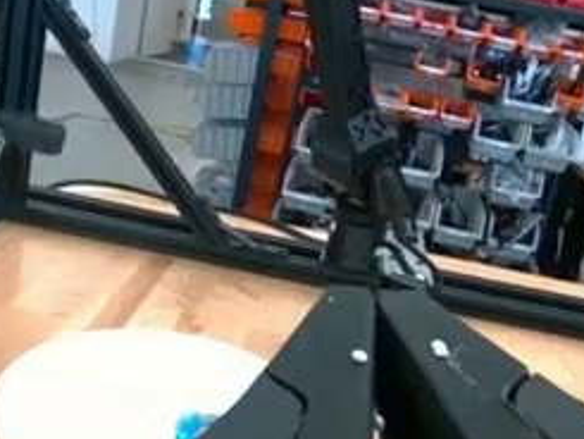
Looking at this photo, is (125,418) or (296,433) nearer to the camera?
(296,433)

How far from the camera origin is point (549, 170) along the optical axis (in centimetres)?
219.6

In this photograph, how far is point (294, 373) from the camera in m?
0.076

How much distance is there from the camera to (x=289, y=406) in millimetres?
69

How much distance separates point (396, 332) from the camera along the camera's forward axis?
3.43 inches

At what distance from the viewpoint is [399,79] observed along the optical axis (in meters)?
2.257

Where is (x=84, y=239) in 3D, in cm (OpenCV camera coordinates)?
(-20.4, 1.9, 76.5)

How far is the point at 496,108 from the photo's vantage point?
2.173 meters

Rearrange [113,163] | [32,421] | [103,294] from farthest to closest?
[113,163]
[103,294]
[32,421]

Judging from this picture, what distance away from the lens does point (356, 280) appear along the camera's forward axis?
0.771m

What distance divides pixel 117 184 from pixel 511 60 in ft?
5.123

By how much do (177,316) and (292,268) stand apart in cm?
15.8

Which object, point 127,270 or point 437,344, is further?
point 127,270

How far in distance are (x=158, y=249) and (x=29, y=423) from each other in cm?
33.7

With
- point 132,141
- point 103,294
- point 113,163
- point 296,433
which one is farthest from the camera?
point 113,163

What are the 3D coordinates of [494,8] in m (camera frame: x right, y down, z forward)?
(0.577, -0.601, 2.169)

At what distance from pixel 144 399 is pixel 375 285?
326mm

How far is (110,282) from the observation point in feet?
2.234

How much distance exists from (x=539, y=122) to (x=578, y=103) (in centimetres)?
13.3

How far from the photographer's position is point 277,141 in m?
2.644

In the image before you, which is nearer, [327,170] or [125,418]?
[125,418]

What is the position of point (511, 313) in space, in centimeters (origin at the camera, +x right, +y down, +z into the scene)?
(21.3, 9.1, 75.9)

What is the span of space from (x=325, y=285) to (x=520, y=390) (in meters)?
0.694
